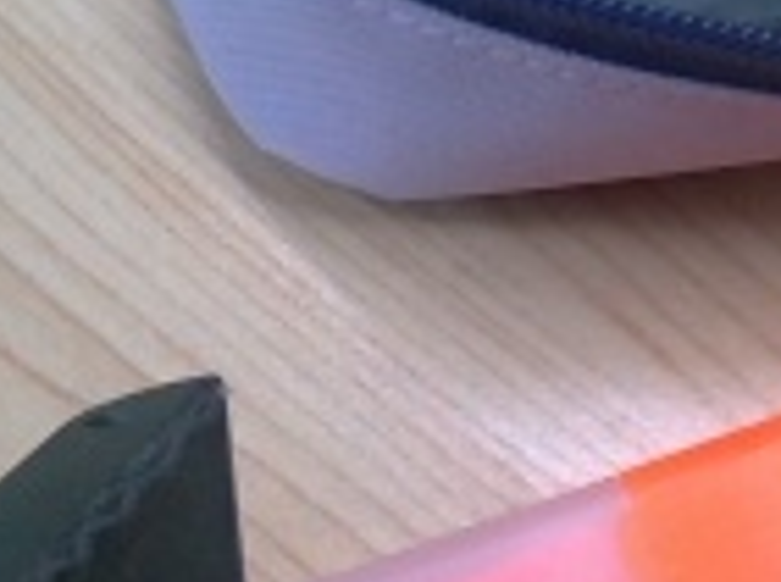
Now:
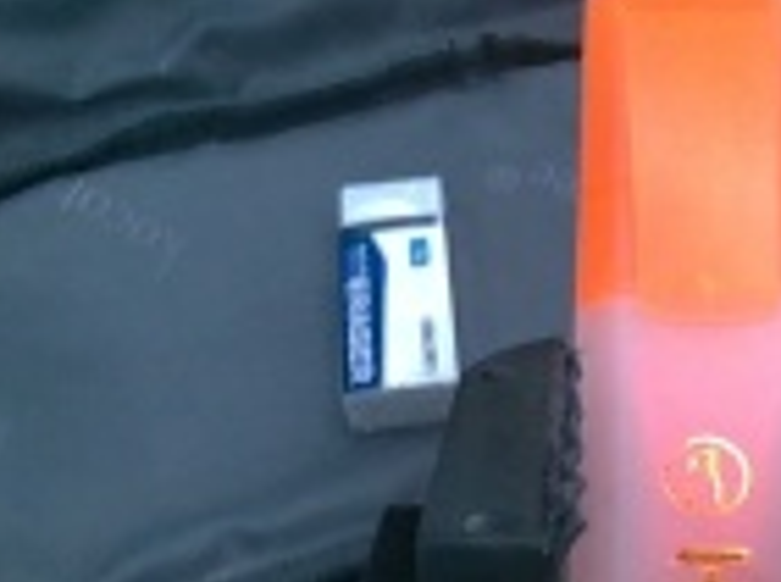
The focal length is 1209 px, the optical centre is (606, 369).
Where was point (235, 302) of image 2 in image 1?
out of view
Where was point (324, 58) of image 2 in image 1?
out of view
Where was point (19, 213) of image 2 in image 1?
out of view
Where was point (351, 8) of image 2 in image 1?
out of view
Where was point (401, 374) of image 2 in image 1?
out of view
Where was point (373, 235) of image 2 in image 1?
out of view
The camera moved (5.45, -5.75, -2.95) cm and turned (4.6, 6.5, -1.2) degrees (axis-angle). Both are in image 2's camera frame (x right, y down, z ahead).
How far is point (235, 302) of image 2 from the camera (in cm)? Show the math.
Match in image 1: out of view, so can't triangulate
Depth ≈ 20.1 cm
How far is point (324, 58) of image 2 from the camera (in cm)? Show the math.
Match in image 1: out of view, so can't triangulate
Depth ≈ 23.2 cm
